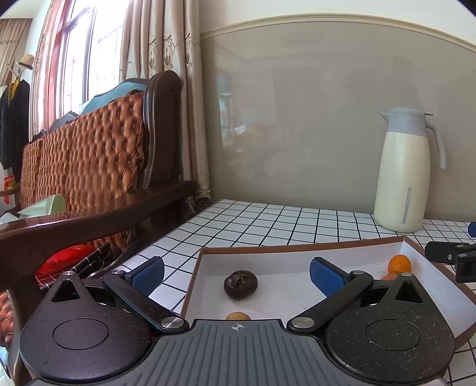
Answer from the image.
Which image direction, left or right, takes a centred tool toward the jug?
Right.

If someone behind the camera can't find the jug, should I say check to the left or right of the dark fruit @ 240,284?
Right.

With pixel columns counted from the left edge, is the centre column minus the small orange fruit @ 399,264's column positive or negative?
Negative.

